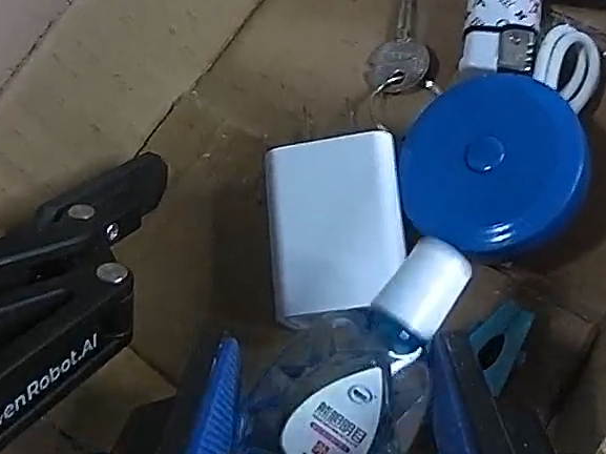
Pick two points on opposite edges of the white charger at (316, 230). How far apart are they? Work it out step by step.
Actual size ≈ 3.4 cm
Endpoints: (270, 235), (402, 221)
Apparent size = sqrt((402 - 270)^2 + (235 - 221)^2) = 133 px
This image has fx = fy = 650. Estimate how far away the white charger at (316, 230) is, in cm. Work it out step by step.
Distance = focal length * actual size / apparent size = 650 * 3.4 / 133 = 16.6 cm
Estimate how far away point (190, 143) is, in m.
0.21
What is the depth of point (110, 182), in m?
0.18
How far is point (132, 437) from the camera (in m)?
0.09
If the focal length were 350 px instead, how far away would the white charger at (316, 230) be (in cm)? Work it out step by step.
Distance = focal length * actual size / apparent size = 350 * 3.4 / 133 = 8.9 cm
